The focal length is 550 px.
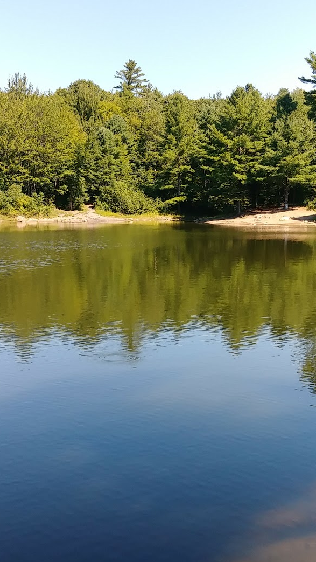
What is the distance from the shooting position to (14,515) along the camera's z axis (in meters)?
6.85

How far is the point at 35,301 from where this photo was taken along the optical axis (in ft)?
64.3

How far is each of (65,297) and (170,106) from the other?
5963 cm

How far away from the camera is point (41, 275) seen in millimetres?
24936

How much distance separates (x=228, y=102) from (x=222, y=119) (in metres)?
2.24

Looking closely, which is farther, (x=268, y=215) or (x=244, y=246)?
(x=268, y=215)

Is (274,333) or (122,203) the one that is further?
(122,203)

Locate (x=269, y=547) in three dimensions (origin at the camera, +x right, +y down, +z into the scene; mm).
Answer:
(1244, 2953, 6084)

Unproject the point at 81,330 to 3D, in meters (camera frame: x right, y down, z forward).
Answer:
(-2.21, 1.42, 15.99)

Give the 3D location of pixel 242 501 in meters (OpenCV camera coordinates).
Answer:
(1.08, 2.82, 7.02)

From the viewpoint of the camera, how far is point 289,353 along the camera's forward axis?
45.1ft

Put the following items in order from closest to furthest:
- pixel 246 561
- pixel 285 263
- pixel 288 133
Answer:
pixel 246 561, pixel 285 263, pixel 288 133

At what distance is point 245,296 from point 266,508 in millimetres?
14001

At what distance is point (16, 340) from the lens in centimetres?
1500

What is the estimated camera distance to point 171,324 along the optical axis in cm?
1675

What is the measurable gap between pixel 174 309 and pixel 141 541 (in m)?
12.7

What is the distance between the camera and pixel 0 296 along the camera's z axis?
20542 millimetres

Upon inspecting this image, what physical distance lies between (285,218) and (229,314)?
163 feet

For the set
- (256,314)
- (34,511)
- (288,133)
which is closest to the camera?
(34,511)

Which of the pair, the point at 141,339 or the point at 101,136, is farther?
the point at 101,136

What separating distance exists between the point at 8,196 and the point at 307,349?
2309 inches

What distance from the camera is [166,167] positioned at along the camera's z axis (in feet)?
247

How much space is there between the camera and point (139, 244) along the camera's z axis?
3974 centimetres
